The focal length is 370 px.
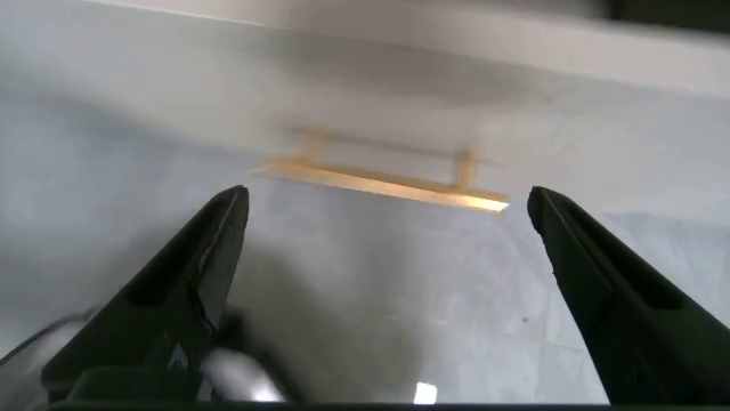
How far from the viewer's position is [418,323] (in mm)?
618

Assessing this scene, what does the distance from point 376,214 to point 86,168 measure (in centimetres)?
53.8

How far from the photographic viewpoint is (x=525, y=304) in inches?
24.22

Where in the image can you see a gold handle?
(382, 182)

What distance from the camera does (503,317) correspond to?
614mm

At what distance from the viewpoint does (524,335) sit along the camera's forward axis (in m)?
0.61

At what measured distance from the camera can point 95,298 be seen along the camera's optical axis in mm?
663

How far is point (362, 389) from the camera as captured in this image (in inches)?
24.52

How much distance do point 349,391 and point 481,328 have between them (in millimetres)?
245

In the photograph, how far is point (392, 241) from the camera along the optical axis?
63.3 cm

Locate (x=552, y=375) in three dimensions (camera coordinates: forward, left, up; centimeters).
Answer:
(60.3, -30.8, -27.8)

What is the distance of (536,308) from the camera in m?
0.61

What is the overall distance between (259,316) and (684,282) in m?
0.72

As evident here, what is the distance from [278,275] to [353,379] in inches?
8.47

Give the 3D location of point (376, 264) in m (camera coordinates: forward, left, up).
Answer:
(0.630, -0.022, -0.101)
